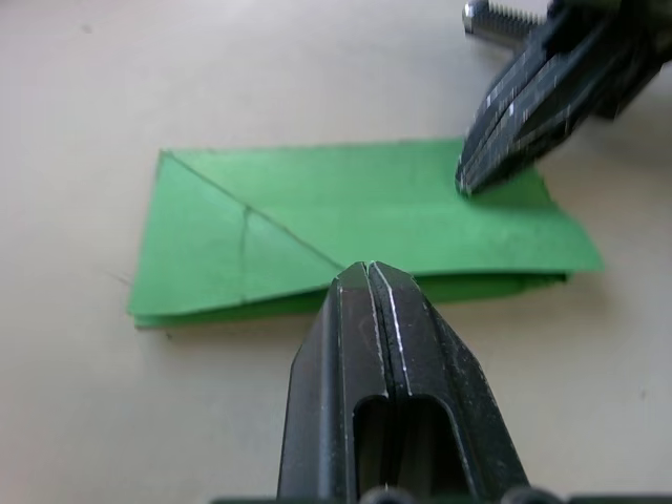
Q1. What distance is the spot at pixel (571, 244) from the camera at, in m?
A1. approx. 0.12 m

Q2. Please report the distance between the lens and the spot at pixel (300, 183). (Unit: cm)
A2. approx. 14 cm

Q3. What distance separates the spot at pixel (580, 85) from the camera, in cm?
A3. approx. 13 cm

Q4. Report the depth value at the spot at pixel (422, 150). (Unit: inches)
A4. approx. 6 in

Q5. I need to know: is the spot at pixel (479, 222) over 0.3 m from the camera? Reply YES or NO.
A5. NO

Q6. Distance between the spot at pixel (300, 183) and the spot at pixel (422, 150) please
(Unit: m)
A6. approx. 0.05 m

